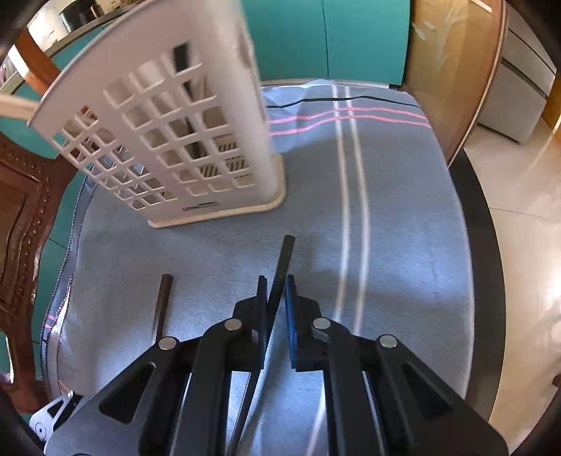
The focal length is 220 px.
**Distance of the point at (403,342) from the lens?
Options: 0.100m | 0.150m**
0.100m

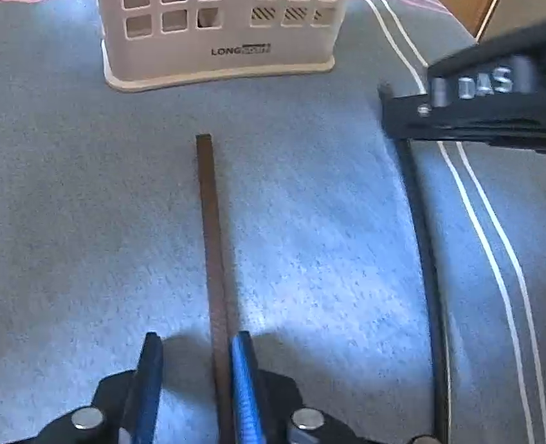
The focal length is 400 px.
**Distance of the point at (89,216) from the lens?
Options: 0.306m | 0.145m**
0.145m

